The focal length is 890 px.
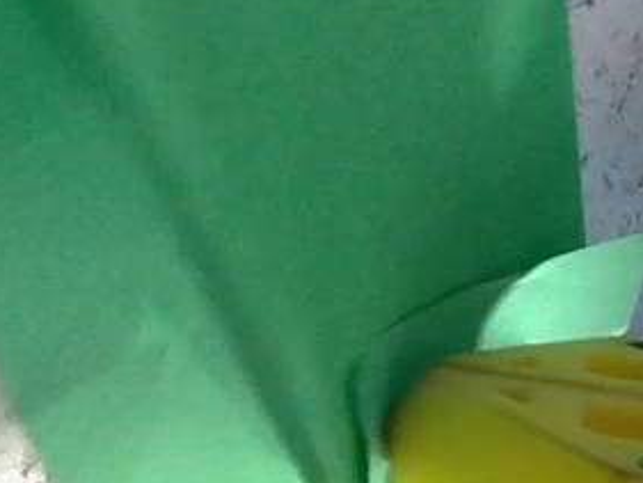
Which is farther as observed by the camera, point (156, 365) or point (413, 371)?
point (413, 371)

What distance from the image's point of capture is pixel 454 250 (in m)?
0.134

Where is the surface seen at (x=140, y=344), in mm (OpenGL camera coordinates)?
(-21, -12, -106)

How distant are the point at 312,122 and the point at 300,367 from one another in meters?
0.033

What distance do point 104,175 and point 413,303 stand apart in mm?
52

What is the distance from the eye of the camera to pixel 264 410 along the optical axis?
0.119 metres

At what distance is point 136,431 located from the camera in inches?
4.30

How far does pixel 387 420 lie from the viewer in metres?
0.129

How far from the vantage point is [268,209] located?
0.367 feet

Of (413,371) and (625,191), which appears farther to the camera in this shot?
(625,191)

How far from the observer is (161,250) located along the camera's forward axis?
0.104 metres

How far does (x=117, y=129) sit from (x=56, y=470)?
41mm

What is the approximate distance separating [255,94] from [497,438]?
5.1cm

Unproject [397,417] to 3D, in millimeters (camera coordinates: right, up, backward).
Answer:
(11, -25, -127)

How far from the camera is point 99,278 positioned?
101mm

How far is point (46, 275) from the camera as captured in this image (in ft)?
0.319

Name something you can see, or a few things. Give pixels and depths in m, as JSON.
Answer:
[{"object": "paper", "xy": [216, 147], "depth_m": 0.105}]

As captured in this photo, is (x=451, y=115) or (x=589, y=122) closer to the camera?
(x=451, y=115)
